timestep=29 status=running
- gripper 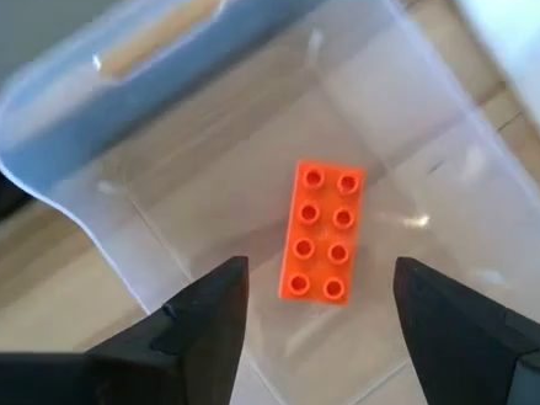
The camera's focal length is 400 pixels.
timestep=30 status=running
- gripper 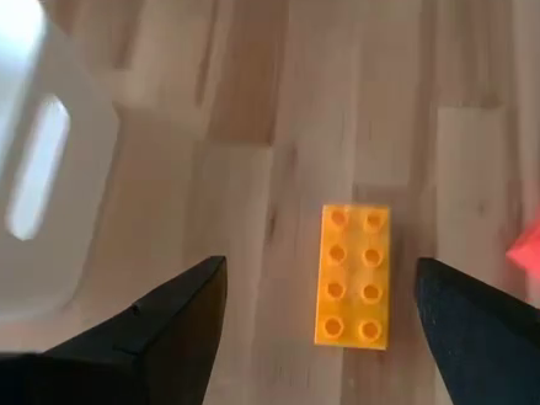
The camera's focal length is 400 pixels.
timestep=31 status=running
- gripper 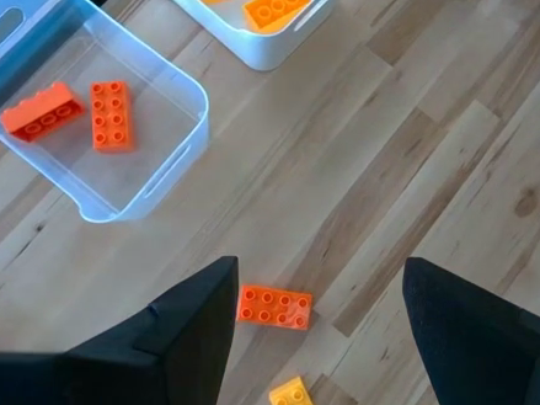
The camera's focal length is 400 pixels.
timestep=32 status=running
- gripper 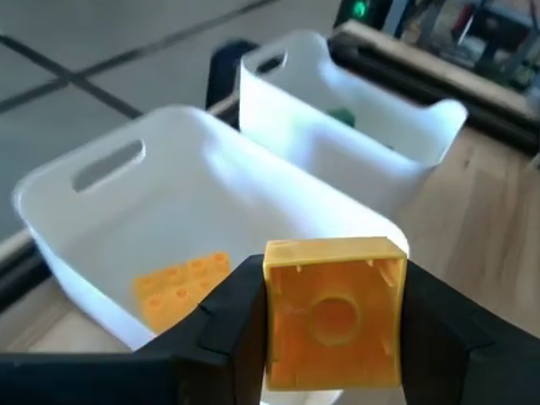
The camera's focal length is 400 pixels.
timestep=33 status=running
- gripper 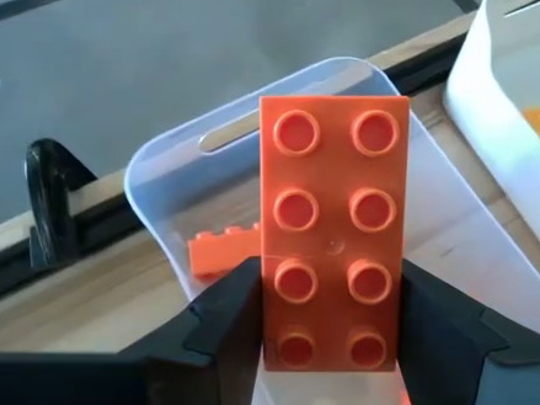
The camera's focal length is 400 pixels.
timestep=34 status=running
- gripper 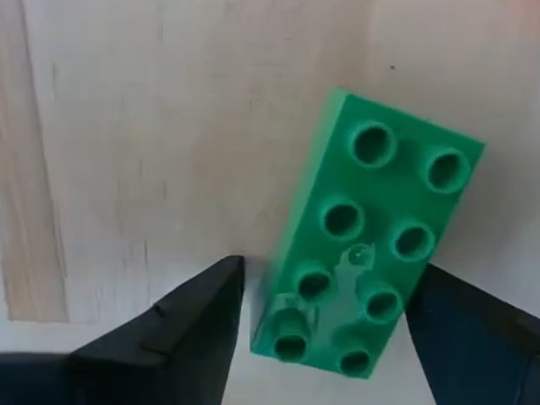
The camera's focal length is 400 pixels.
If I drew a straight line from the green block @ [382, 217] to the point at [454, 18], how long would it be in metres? 0.047 m
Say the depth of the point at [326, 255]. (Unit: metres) 0.083 m
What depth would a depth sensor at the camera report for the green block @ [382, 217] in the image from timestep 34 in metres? 0.079 m
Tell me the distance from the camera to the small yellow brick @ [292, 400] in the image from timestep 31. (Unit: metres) 0.347 m
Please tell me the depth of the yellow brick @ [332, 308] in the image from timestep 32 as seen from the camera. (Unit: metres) 0.084 m
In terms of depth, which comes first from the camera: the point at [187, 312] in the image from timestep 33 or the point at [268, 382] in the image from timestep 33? the point at [187, 312] in the image from timestep 33
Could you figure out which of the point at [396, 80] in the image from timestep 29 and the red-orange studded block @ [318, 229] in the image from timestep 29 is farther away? the point at [396, 80] in the image from timestep 29
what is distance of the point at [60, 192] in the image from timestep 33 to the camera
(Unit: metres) 0.234 m
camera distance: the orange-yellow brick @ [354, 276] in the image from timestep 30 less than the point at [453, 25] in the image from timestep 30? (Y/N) Y
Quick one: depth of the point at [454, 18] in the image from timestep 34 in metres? 0.085 m
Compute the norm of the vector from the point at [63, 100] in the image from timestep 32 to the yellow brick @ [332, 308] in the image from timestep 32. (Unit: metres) 1.843 m
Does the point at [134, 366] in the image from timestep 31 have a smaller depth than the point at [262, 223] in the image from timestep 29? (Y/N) Y
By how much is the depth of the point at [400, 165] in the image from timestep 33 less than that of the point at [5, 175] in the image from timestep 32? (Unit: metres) 1.244 m
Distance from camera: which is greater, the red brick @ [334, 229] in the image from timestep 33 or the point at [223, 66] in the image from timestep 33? the point at [223, 66] in the image from timestep 33
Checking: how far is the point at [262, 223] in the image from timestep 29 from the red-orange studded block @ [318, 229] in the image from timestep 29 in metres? 0.036 m
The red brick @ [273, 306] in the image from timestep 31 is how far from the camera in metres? 0.353 m
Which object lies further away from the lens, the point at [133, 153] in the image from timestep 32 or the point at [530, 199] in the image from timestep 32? the point at [530, 199] in the image from timestep 32
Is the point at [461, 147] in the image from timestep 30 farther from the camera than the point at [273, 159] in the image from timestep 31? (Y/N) N
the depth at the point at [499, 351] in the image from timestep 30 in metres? 0.071 m
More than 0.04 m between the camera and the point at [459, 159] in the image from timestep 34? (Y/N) Y
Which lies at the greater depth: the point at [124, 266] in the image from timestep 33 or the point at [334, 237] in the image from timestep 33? the point at [124, 266] in the image from timestep 33
